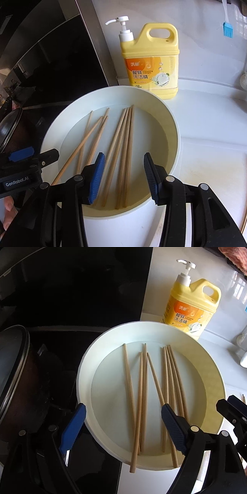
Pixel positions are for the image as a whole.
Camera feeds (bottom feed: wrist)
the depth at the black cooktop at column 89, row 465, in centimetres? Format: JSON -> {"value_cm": 16.0}
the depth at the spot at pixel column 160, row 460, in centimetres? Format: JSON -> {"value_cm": 13.6}
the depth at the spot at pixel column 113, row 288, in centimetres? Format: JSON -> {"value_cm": 22.6}
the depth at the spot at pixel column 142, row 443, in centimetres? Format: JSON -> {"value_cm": 17.0}
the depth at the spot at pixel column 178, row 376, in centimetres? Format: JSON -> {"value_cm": 24.2}
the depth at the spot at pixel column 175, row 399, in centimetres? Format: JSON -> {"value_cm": 21.5}
